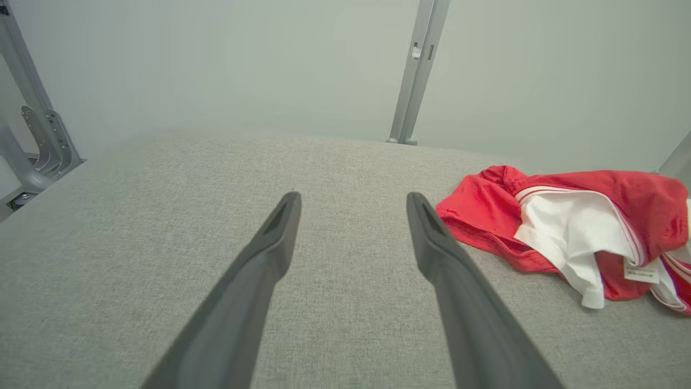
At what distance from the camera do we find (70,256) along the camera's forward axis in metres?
0.216

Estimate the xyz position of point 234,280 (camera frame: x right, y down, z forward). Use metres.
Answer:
(-0.029, 0.025, 0.068)

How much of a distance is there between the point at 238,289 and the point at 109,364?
0.182m

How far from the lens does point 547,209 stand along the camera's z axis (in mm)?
276

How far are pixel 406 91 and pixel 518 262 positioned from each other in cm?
58.5

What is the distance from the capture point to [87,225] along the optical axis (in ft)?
0.804

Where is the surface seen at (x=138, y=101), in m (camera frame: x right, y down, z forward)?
(-0.574, -0.234, 0.713)

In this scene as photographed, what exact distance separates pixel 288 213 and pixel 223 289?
0.110 ft

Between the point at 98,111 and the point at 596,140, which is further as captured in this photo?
the point at 596,140

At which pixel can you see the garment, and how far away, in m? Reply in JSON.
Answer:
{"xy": [567, 216], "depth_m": 0.267}

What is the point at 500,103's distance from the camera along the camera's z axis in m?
0.759

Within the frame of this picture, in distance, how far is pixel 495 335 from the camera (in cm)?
5.7

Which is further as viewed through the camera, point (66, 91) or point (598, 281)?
point (66, 91)

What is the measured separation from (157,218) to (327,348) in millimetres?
208

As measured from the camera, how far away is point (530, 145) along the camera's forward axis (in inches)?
33.08

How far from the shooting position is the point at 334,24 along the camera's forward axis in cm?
62.8

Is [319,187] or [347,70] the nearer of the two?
[319,187]

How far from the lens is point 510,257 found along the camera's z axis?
0.254 m
